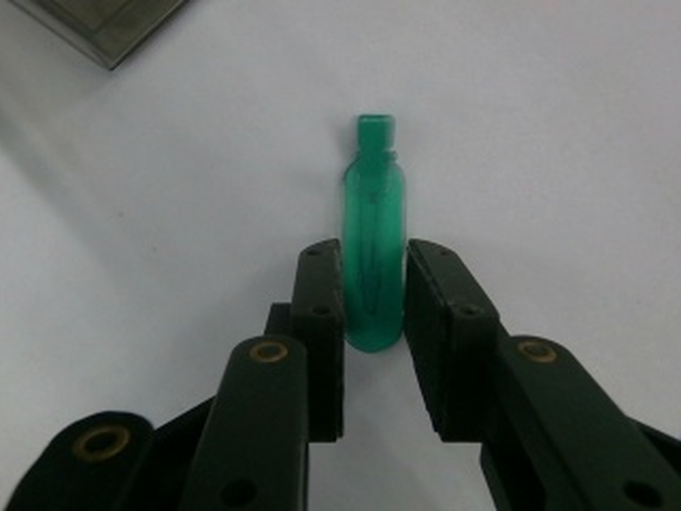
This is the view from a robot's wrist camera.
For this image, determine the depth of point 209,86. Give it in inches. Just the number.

4

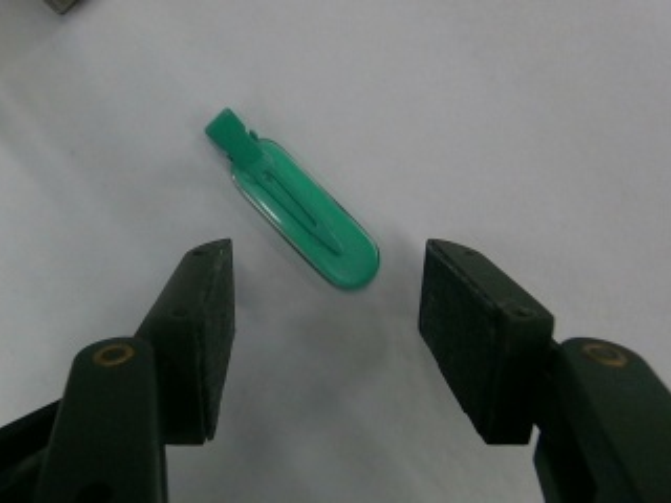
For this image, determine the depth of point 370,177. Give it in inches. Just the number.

5

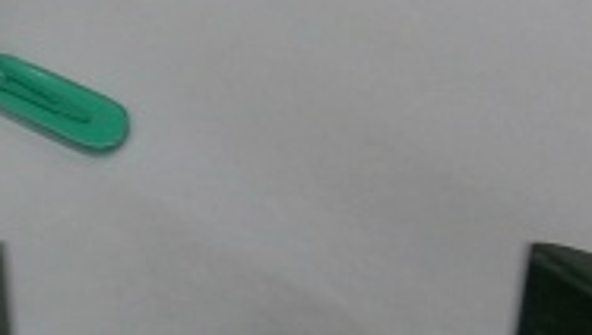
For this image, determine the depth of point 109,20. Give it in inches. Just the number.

7

